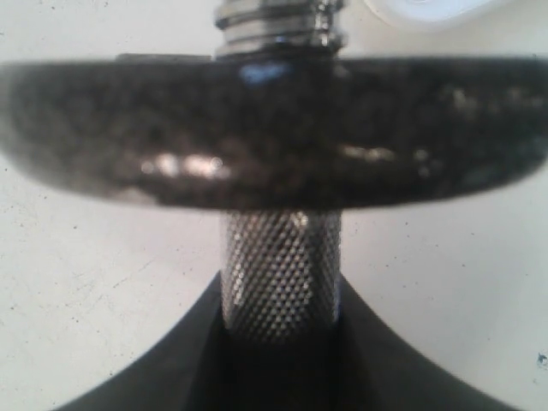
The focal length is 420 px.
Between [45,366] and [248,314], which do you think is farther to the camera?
[45,366]

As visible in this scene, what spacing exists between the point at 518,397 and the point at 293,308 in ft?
0.48

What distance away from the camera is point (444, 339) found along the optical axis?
173 millimetres

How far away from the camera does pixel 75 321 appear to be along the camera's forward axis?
163 millimetres

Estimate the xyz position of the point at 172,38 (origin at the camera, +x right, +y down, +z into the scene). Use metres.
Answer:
(-0.043, -0.063, 0.181)

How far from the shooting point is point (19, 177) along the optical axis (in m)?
0.17

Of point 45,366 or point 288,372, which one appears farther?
point 45,366

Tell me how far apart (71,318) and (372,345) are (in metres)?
0.13

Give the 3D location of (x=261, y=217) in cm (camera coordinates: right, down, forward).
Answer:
(-0.2, 0.6, 8.2)

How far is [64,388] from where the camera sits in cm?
16.0

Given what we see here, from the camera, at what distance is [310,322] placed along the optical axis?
8.4 cm

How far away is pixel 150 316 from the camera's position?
165mm

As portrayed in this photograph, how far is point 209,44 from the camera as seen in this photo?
18.3 centimetres

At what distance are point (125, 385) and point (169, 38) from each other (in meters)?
0.15

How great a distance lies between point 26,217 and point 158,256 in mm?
54

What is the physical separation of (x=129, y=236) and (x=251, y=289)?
99mm

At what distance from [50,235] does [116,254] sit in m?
0.03

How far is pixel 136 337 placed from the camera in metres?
0.16

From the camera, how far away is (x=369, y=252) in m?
0.17

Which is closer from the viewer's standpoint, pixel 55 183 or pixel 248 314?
pixel 248 314

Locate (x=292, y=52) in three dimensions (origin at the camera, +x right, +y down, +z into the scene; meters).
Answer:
(0.004, -0.024, 0.077)
